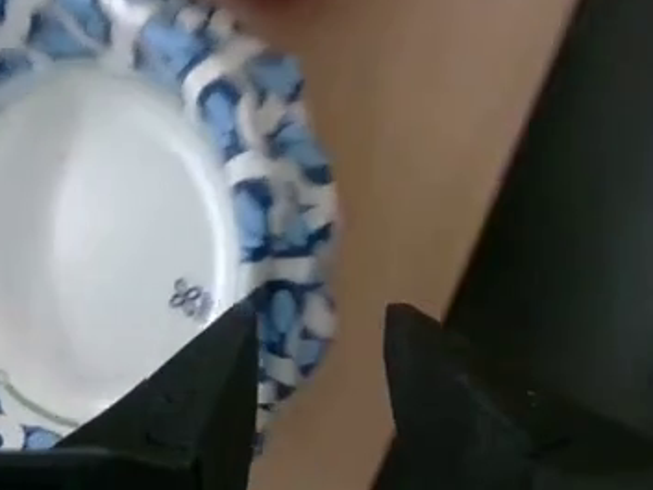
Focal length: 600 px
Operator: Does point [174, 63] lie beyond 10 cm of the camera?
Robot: yes
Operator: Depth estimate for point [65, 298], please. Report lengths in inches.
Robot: 8.0 in
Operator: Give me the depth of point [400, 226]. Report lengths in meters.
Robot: 0.210 m
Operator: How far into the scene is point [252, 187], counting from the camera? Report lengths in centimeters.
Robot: 15.5 cm
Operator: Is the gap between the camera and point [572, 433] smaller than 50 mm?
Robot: no
